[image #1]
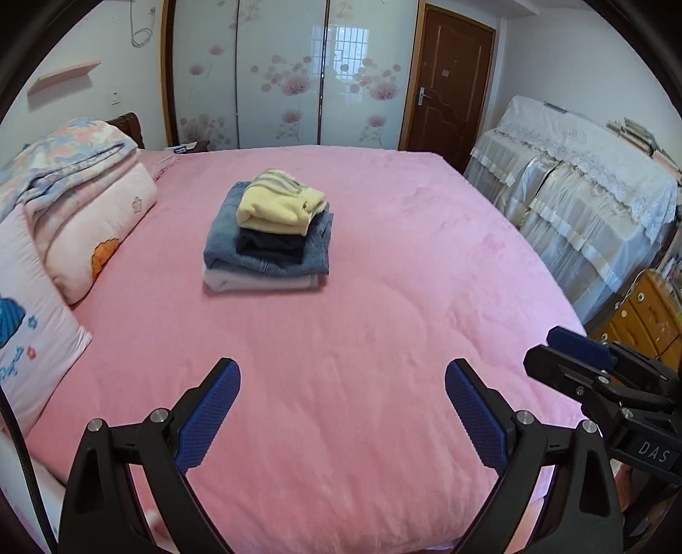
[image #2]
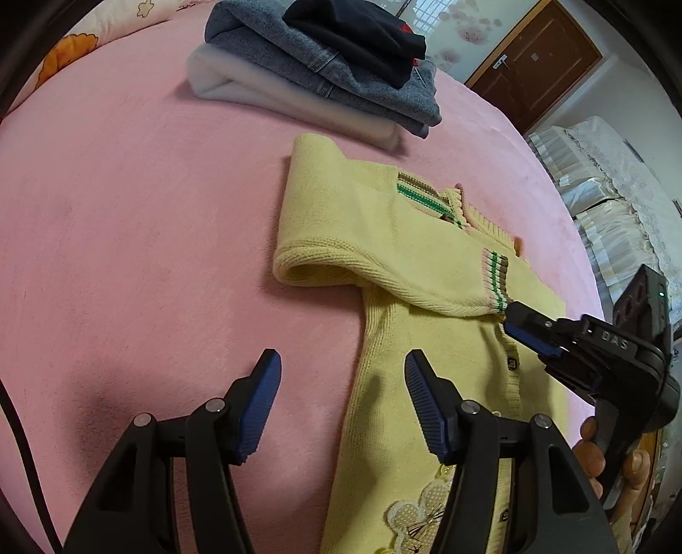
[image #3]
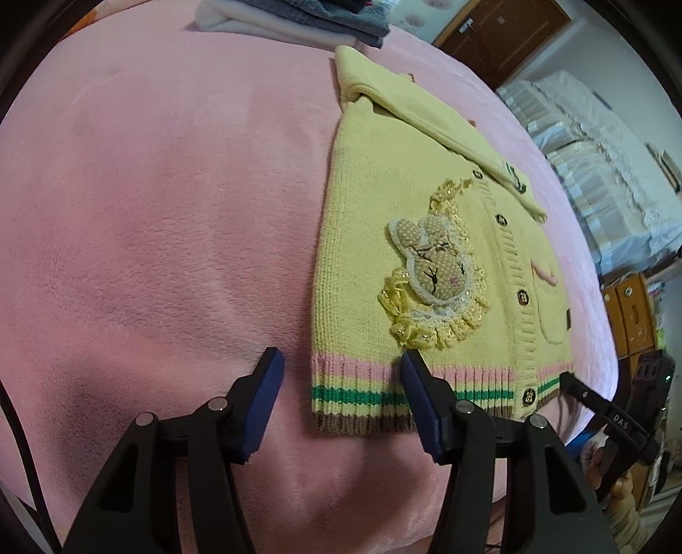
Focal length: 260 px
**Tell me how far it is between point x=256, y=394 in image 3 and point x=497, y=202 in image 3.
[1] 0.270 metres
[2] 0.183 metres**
[1] 0.270 metres

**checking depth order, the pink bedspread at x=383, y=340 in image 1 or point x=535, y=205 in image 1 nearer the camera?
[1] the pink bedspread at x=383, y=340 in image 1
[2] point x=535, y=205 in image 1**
[1] the pink bedspread at x=383, y=340 in image 1

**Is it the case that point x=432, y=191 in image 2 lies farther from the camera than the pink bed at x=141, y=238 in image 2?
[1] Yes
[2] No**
[1] Yes

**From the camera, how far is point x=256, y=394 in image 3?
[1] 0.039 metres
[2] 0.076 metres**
[2] 0.076 metres

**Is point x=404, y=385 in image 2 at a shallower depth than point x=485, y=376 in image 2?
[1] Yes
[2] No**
[1] Yes

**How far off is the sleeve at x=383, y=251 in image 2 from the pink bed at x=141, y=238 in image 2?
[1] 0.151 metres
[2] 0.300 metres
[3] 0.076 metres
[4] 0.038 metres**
[1] 0.151 metres

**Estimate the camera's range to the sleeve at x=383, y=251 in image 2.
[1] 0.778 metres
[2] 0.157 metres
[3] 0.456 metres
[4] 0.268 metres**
[2] 0.157 metres

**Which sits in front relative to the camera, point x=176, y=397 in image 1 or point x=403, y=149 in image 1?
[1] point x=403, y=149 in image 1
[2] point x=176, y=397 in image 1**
[2] point x=176, y=397 in image 1

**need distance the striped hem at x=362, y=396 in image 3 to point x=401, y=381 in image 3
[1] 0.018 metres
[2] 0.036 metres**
[1] 0.018 metres

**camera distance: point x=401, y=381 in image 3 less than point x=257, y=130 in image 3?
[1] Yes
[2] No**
[1] Yes

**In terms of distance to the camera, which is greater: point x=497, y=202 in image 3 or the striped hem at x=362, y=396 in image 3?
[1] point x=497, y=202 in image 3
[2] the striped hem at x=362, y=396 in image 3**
[1] point x=497, y=202 in image 3

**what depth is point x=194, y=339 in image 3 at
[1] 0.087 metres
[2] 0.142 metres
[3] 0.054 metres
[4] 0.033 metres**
[1] 0.087 metres

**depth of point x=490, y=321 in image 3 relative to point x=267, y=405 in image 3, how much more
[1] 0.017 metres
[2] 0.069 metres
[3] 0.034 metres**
[2] 0.069 metres

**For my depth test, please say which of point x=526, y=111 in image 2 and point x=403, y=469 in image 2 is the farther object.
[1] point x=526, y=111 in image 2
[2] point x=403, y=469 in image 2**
[1] point x=526, y=111 in image 2

